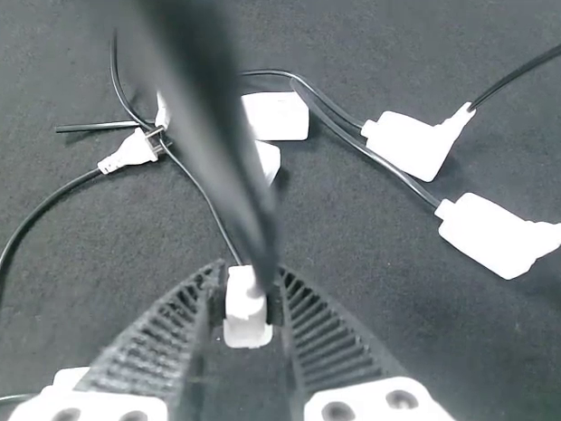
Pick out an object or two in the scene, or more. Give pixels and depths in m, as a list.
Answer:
- white plug (243, 321): 0.120 m

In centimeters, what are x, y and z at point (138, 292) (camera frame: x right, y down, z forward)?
(-8.7, 5.0, 25.1)

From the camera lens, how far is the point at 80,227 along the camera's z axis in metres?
0.271

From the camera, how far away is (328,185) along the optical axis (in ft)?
0.885

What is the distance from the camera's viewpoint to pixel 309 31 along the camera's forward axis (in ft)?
1.059

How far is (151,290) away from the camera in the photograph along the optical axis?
251 millimetres

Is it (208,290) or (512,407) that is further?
(512,407)

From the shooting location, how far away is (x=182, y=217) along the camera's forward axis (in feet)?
0.880

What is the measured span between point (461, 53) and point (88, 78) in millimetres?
286

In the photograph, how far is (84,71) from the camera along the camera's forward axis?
0.325 m

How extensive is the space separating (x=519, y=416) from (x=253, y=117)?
0.747ft

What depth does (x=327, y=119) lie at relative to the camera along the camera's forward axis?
28.4 centimetres

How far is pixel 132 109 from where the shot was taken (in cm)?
30.7

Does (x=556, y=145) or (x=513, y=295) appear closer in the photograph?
(x=513, y=295)

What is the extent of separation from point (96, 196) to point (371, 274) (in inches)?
7.46

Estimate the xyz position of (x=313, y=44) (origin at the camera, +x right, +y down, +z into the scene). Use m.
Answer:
(0.025, -0.128, 0.317)

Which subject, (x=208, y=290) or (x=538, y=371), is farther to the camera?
(x=538, y=371)

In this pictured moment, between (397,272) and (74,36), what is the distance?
31.7 cm
